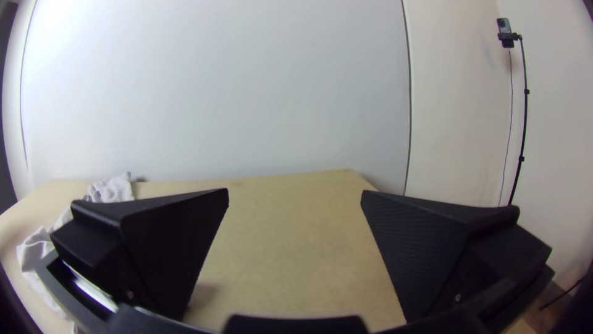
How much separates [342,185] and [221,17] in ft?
1.78

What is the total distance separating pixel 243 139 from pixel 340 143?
285 millimetres

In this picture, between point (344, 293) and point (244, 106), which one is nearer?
point (344, 293)

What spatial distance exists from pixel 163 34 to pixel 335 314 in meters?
0.71

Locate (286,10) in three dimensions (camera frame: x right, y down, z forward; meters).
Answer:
(-0.024, -0.369, 0.516)

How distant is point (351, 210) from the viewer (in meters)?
0.36

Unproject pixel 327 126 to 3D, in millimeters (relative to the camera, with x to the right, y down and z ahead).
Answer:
(91, -43, 609)

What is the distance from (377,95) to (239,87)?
0.41 meters

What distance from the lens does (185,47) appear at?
0.49 metres

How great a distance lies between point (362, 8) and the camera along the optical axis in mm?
549

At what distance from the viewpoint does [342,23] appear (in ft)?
1.80

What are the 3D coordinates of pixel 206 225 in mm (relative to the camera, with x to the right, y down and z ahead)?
(-38, 36, 80)

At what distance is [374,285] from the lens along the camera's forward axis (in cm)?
19.2

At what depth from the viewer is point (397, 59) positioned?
23.81 inches

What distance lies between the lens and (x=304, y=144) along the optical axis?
608 millimetres

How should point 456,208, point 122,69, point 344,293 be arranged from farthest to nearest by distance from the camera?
1. point 122,69
2. point 344,293
3. point 456,208

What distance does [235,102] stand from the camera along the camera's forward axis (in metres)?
0.55

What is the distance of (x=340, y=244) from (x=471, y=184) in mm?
539

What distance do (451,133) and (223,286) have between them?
0.71 m

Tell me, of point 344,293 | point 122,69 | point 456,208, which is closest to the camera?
point 456,208

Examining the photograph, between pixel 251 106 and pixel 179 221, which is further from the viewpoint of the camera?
pixel 251 106

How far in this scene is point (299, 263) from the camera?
0.804 ft
